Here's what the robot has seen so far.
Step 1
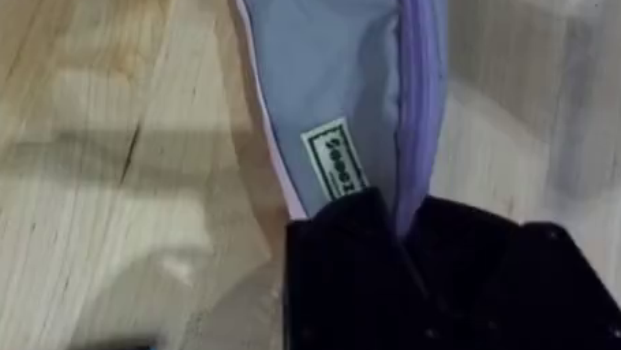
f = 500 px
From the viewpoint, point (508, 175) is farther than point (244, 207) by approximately 4 centimeters.
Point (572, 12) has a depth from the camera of 32 centimeters.
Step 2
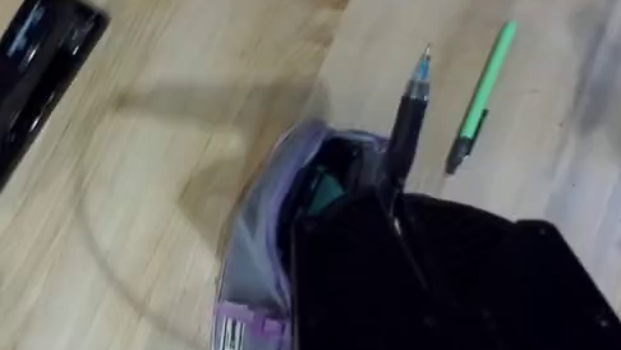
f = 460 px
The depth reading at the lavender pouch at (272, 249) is 30 centimeters.
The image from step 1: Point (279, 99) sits 21 centimeters from the camera.
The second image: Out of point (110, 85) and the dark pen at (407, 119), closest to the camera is the dark pen at (407, 119).
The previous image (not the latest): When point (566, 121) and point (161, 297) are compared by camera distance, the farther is point (566, 121).
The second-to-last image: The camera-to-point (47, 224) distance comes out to 23 centimeters.
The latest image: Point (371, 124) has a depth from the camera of 40 centimeters.
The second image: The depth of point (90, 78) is 36 centimeters.
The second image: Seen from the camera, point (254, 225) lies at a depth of 31 centimeters.
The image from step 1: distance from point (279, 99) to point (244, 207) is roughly 7 centimeters
